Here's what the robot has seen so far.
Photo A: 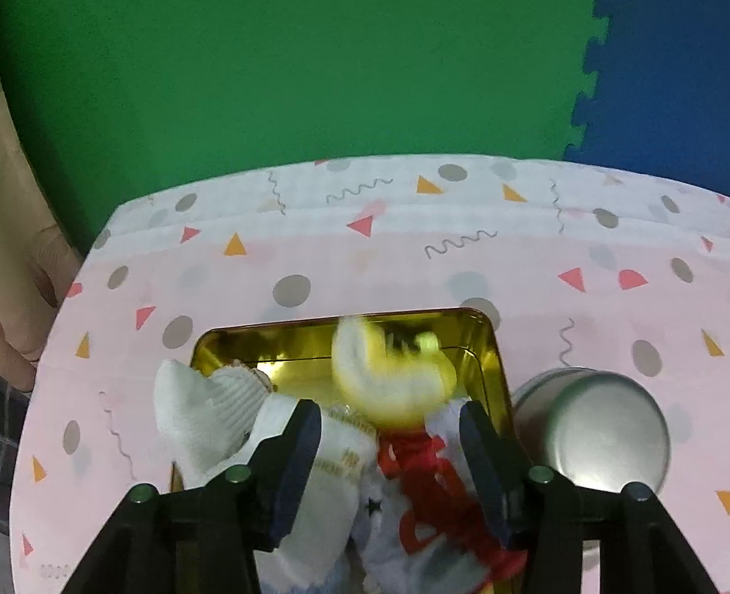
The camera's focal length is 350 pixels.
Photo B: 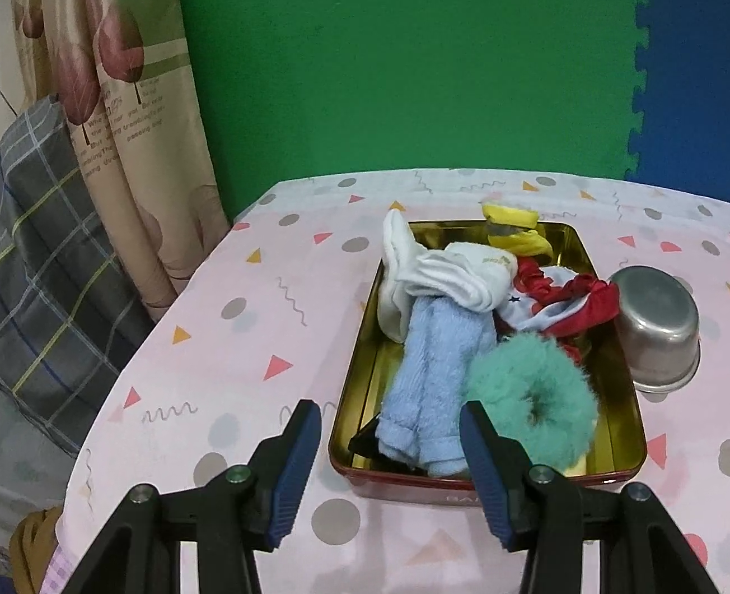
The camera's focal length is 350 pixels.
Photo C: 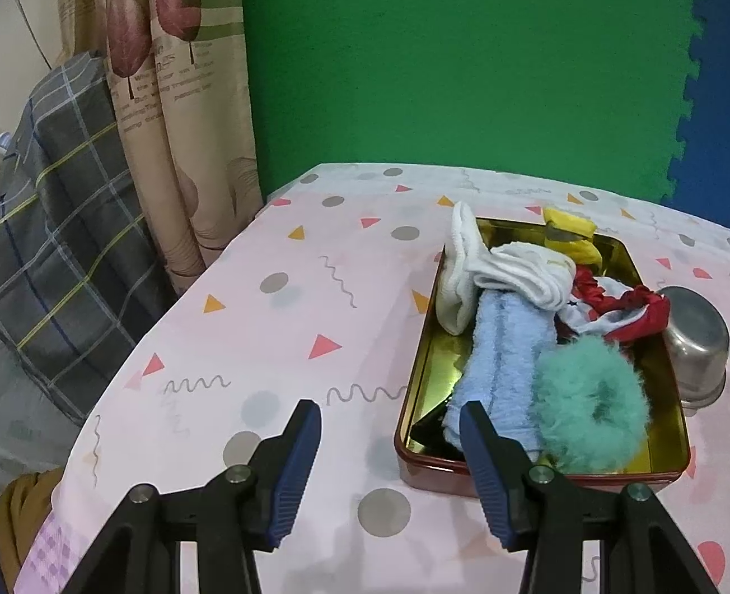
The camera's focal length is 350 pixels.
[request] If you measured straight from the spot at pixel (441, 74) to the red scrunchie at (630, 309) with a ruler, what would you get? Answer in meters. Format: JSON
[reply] {"result_m": 0.454}
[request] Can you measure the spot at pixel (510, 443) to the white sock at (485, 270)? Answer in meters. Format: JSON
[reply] {"result_m": 0.158}
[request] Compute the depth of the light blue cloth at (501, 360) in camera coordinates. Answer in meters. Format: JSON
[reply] {"result_m": 0.179}
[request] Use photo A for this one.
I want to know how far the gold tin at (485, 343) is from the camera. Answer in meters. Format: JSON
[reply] {"result_m": 0.182}
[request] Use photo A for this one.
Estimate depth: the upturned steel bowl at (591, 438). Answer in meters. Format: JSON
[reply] {"result_m": 0.139}
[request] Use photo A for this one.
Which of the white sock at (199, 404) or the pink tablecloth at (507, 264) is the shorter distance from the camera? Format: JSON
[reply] {"result": "white sock"}
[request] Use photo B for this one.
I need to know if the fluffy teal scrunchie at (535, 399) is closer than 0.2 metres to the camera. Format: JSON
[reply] {"result": true}
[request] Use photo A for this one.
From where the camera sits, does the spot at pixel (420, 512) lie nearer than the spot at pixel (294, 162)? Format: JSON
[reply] {"result": true}
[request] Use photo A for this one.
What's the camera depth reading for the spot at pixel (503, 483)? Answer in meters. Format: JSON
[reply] {"result_m": 0.070}
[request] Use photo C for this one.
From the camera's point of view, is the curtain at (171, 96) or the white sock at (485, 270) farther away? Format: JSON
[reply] {"result": "curtain"}
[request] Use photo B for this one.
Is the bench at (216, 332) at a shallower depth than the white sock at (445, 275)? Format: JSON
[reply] {"result": false}
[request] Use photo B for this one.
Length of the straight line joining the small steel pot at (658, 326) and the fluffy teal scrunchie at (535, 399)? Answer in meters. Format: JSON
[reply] {"result_m": 0.133}
